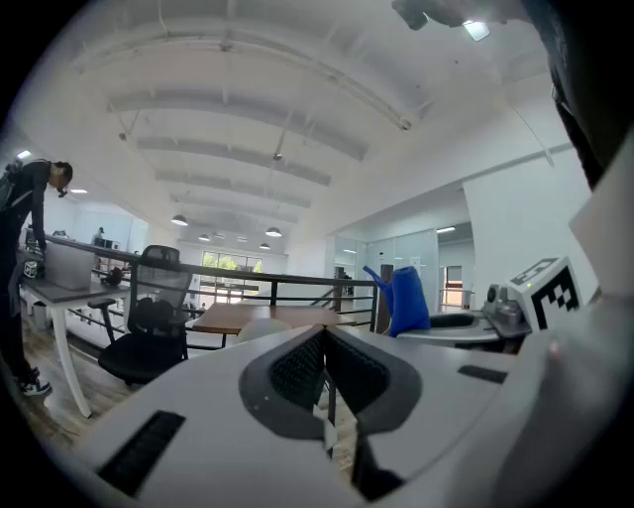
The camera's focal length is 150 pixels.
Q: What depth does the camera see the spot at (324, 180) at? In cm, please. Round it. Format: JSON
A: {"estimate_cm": 389}
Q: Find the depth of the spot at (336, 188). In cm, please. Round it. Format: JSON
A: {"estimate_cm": 364}
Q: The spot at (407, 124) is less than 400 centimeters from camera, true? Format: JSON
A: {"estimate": true}
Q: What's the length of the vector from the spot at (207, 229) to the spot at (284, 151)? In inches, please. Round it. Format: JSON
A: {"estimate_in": 191}
